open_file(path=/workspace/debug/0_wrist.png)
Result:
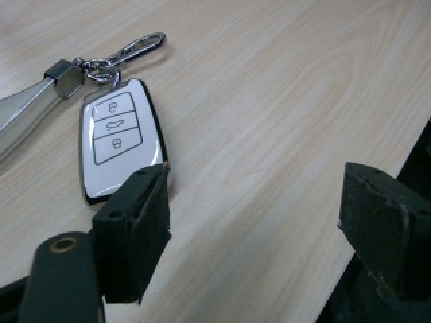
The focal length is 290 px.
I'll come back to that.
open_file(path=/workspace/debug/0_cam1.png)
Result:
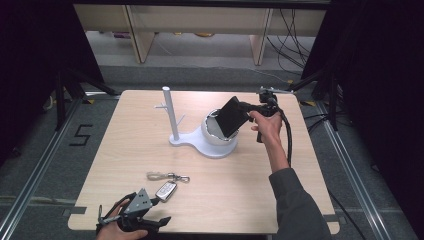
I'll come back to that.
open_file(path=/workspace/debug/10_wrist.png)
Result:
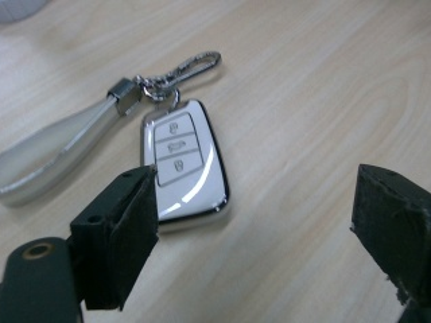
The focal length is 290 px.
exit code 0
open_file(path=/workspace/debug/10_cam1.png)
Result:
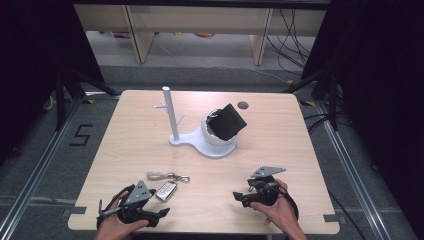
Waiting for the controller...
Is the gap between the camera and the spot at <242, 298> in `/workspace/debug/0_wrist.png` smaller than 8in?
Yes.
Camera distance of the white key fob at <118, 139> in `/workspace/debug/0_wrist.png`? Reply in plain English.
In camera coordinates, the white key fob at <118, 139> in `/workspace/debug/0_wrist.png` has a depth of 5.6in.
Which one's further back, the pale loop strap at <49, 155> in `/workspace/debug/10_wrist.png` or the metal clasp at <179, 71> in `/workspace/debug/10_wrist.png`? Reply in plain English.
For the pale loop strap at <49, 155> in `/workspace/debug/10_wrist.png` versus the metal clasp at <179, 71> in `/workspace/debug/10_wrist.png`, the deeper object is the metal clasp.
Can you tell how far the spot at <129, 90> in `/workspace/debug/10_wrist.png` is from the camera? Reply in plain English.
In camera coordinates, the spot at <129, 90> in `/workspace/debug/10_wrist.png` has a depth of 6.6in.
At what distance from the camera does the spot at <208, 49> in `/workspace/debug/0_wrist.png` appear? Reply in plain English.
The estimated depth of the spot at <208, 49> in `/workspace/debug/0_wrist.png` from the camera is 7.6in.
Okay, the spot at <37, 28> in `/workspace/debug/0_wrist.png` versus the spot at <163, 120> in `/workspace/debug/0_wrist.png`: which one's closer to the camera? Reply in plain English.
Of the spot at <37, 28> in `/workspace/debug/0_wrist.png` and the spot at <163, 120> in `/workspace/debug/0_wrist.png`, the lower depth value goes to the spot at <163, 120> in `/workspace/debug/0_wrist.png`.
